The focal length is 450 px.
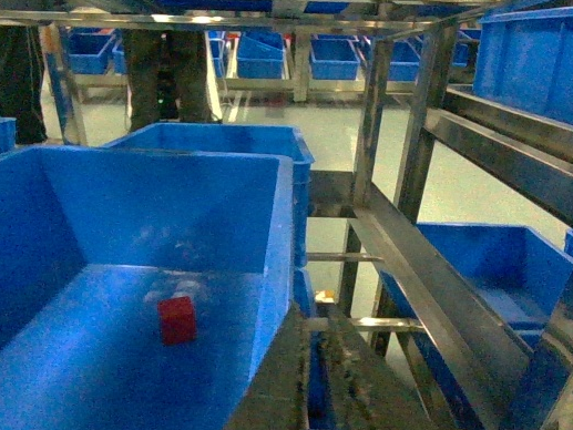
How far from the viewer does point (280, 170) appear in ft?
1.725

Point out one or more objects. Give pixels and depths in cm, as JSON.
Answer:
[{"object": "block", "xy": [176, 320], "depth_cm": 46.7}, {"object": "bin", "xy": [277, 243], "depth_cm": 31.0}]

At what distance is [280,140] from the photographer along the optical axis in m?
1.011

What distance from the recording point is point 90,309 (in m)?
0.528

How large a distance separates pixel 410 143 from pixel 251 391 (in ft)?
3.101

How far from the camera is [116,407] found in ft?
1.299

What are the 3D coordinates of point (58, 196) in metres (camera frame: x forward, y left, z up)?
(0.594, 0.309, 0.025)

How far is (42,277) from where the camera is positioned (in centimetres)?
57.8

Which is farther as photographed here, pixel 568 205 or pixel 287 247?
pixel 568 205

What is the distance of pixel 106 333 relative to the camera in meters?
0.490

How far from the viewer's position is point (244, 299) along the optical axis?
560 millimetres

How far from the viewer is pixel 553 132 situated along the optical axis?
1.831 feet

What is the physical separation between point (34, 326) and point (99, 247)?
0.492ft

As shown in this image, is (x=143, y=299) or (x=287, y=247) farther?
(x=143, y=299)

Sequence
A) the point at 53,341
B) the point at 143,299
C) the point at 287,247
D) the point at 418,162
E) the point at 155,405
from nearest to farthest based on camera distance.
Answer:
the point at 287,247 < the point at 155,405 < the point at 53,341 < the point at 143,299 < the point at 418,162

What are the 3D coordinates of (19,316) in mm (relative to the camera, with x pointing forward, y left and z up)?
(506, 310, -118)

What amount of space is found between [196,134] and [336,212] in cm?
35.6

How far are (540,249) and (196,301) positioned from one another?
962 mm
